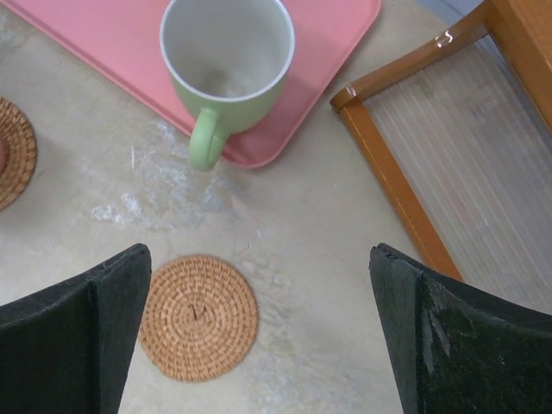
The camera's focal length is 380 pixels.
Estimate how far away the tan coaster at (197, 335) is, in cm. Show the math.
Actual size ≈ 10.0 cm
Edge pixels: (187, 381), (214, 258)
Size in the image = √((214 − 187)² + (381 − 258)²) = 126 px
Distance from the camera = focal length × actual size ÷ size in the image = 380 × 10.0 ÷ 126 = 30.2 cm
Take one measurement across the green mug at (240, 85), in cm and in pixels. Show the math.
Actual size ≈ 6.6 cm
Edge pixels: (173, 85), (283, 85)
Size in the image = 283 − 173 = 110 px
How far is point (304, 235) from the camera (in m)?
0.321
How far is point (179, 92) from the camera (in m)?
0.233
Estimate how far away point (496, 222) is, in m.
0.338
